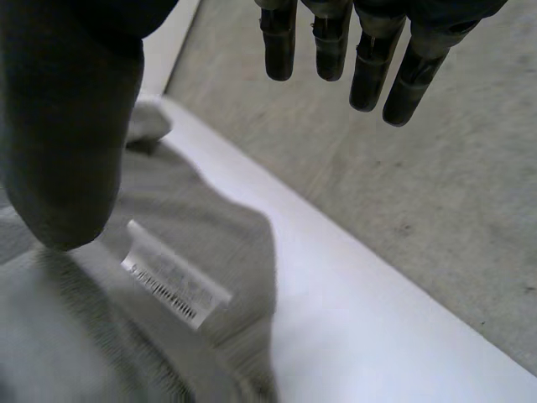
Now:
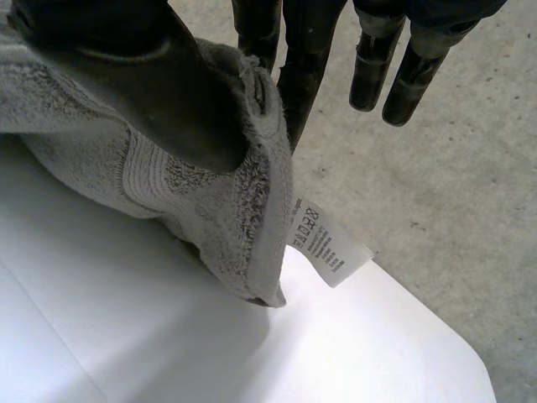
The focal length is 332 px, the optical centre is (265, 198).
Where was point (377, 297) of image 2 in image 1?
[500, 385]
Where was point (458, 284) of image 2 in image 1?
out of view
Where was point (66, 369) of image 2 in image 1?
out of view
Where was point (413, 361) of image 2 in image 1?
out of view
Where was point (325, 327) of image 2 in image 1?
out of view
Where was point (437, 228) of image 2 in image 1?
out of view
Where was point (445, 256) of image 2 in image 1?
out of view
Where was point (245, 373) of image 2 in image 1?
out of view
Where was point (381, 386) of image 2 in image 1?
out of view
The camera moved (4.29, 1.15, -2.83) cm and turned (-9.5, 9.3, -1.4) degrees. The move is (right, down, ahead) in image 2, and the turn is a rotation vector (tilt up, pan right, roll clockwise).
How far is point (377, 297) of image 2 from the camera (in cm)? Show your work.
Match in image 1: (500, 385)
Lens distortion: small
Without the rotation = (500, 385) rotated by (9.5, -9.3, 1.4) degrees = (411, 310)
Shift in x = 411 - 377 = 34 px
Pixels from centre = 411 - 265 = 146 px
Depth = (focal length * move right - pixels from centre * move ahead) / shift = (332 * 4.29 - 146 * (-2.83)) / 34 = (1424.28 - (-413.18)) / 34 = 1837.46 / 34 = 54.0 cm
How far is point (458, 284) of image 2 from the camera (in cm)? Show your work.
Match in image 1: out of view, so can't triangulate
Estimated depth ≈ 59.7 cm
